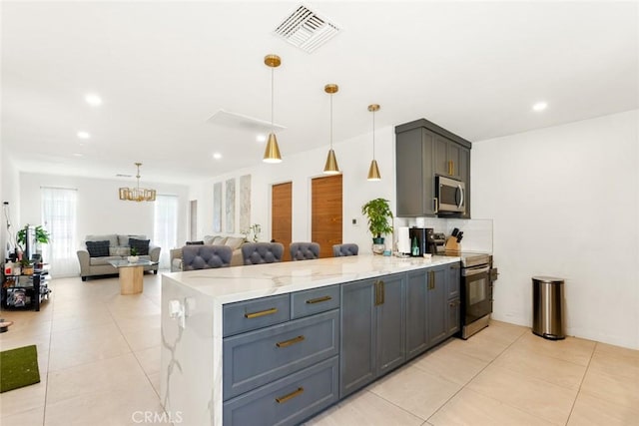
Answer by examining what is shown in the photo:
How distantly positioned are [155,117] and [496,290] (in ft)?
16.9

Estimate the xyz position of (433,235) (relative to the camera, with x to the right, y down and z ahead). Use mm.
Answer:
(1470, 295, 3932)

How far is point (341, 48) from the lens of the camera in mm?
2246

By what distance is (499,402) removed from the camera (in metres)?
2.31

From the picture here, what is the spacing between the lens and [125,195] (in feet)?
21.2

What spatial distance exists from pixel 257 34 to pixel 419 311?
8.84ft

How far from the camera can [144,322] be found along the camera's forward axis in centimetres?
403

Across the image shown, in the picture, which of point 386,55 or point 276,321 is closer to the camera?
point 276,321

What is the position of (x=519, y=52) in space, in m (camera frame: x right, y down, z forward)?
(1.50, -1.20, 2.29)

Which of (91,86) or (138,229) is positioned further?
(138,229)

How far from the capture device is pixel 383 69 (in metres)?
2.56

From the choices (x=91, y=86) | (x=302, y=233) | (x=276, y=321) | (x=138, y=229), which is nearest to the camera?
(x=276, y=321)

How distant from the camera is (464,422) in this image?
2.06 metres

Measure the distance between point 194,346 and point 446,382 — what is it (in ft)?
6.83

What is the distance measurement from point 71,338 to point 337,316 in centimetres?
331

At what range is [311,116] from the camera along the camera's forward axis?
369 centimetres

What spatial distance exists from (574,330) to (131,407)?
4.72m

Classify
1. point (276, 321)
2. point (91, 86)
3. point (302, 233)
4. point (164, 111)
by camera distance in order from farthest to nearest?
1. point (302, 233)
2. point (164, 111)
3. point (91, 86)
4. point (276, 321)

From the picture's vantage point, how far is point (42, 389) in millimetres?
2410

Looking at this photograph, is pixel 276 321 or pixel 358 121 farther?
pixel 358 121

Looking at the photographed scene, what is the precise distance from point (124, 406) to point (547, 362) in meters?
3.73

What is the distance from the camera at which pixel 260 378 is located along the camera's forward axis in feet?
5.55

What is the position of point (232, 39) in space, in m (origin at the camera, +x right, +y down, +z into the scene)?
(-0.61, -1.22, 2.14)
